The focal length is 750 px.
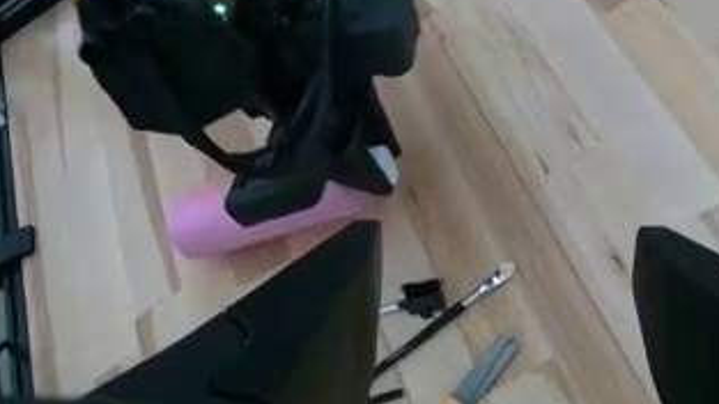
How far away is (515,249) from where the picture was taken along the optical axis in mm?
454

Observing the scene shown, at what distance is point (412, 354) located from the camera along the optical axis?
0.464 metres

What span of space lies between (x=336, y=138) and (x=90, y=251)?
1.004 feet

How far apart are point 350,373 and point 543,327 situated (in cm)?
36.0

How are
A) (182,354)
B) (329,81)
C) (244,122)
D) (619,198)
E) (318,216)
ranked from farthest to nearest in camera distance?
(244,122), (318,216), (619,198), (329,81), (182,354)

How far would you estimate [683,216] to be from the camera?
1.347ft

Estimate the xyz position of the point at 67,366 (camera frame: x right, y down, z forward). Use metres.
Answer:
(-0.214, 0.120, 0.593)

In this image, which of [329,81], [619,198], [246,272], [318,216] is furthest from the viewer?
[246,272]

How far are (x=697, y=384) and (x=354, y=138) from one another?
1.158 ft

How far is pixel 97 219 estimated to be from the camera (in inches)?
24.98

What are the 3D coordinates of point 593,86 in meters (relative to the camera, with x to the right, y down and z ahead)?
(0.151, -0.074, 0.463)

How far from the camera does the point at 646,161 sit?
1.412ft

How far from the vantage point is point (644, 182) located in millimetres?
428

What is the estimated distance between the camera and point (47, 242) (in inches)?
25.73

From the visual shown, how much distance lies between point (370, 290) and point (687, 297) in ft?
0.130

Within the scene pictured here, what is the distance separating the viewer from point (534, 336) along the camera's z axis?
431 millimetres

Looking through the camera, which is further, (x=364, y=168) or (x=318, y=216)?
(x=318, y=216)

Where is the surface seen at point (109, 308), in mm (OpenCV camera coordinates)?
(-186, 78, 594)

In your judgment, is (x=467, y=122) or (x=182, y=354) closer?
(x=182, y=354)

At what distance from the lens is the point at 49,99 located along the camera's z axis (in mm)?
725

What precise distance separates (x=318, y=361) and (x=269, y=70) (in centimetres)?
33.5

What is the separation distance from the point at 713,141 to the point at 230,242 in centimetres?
31.4
